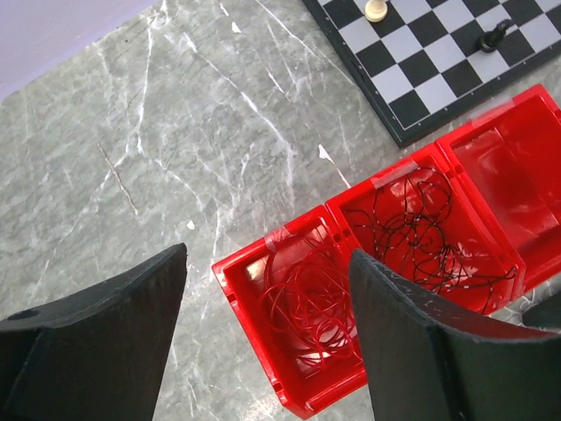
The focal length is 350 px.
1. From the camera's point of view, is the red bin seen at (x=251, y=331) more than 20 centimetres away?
yes
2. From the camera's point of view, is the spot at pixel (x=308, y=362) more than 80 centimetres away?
no
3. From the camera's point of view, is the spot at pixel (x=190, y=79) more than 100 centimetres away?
no
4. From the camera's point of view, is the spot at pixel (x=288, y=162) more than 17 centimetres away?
yes
